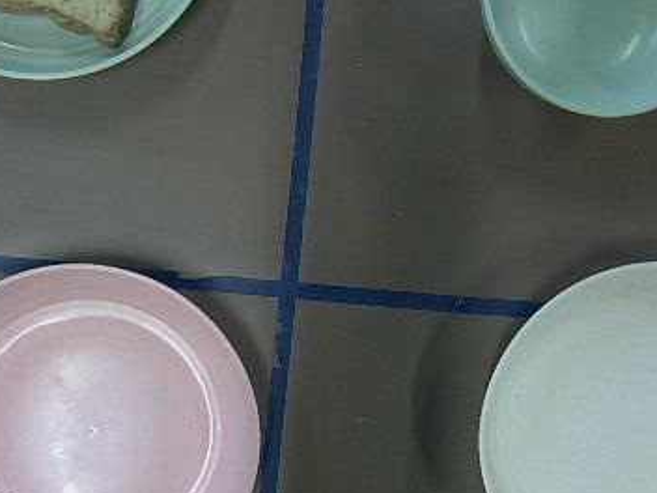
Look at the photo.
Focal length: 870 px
In the real scene, pixel (433, 0) and pixel (215, 415) are separated by 26.9 cm, point to point.
Pixel (215, 415) sits 50.5 cm from the camera.
Pixel (527, 163) and pixel (279, 478) sit about 23.8 cm from each other.
The vector from pixel (346, 32) to pixel (626, 320) has a length of 23.3 cm.
